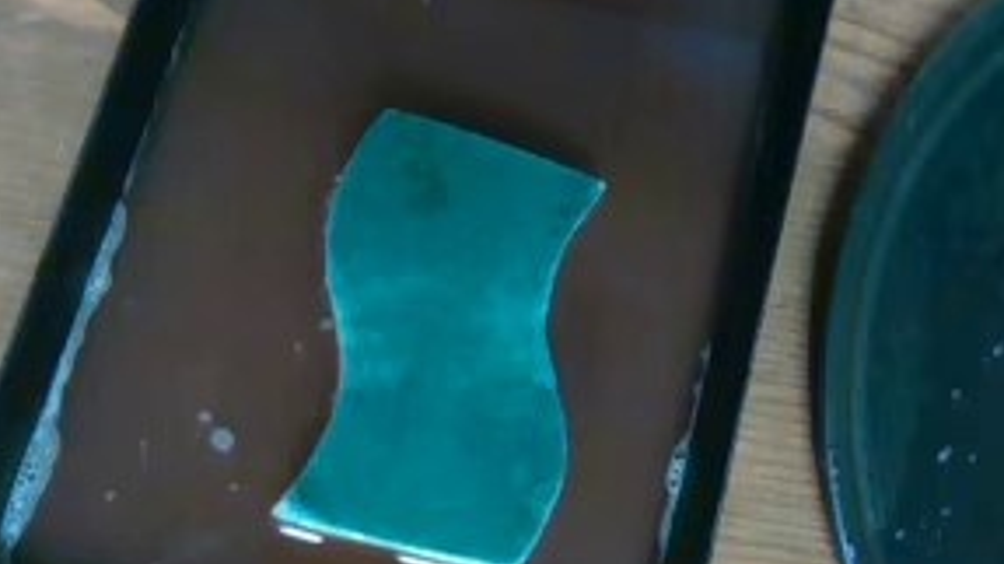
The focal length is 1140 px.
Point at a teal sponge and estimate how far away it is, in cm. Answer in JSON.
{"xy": [442, 345], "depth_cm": 32.2}
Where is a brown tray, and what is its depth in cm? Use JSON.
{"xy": [225, 187], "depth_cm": 32.4}
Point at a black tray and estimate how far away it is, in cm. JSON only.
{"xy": [960, 467], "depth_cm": 36.8}
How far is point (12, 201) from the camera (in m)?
0.317
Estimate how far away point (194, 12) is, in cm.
32.8
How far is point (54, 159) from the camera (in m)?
0.321
